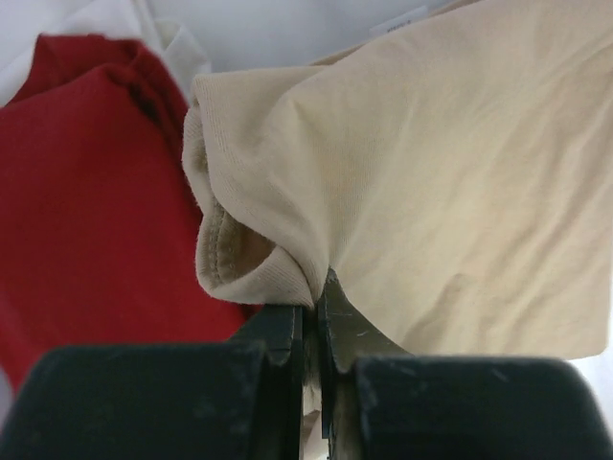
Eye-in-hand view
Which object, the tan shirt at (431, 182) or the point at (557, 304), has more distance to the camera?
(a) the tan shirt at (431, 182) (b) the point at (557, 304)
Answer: (b)
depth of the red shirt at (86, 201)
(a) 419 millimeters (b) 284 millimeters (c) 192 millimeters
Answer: (c)
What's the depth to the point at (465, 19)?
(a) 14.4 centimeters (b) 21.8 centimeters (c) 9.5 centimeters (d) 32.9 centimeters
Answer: (a)
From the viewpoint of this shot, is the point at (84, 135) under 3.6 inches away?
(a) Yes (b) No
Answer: (b)
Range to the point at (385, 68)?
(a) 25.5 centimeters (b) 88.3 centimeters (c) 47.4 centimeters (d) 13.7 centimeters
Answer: (d)
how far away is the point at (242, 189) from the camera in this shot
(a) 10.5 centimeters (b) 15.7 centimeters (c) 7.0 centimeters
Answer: (a)
